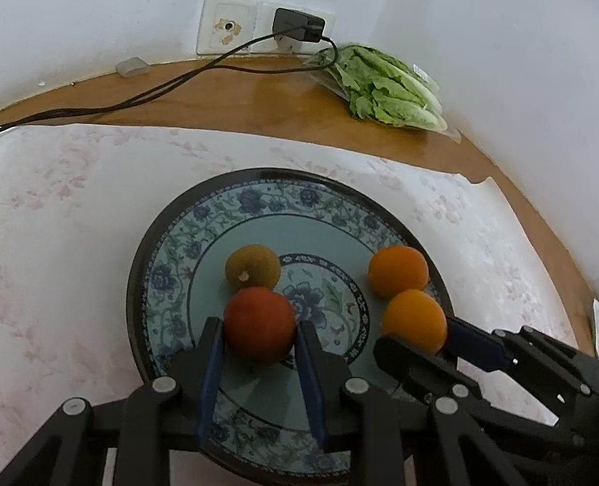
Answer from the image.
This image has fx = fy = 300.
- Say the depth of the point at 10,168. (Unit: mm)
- I'd estimate 137 mm.
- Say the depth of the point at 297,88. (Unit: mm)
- I'd estimate 352 mm.
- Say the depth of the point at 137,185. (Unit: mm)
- I'd estimate 169 mm.
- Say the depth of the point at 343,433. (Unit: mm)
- I'd estimate 65 mm.
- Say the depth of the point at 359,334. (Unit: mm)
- I'd estimate 151 mm.
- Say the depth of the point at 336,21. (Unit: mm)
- I'd estimate 448 mm.
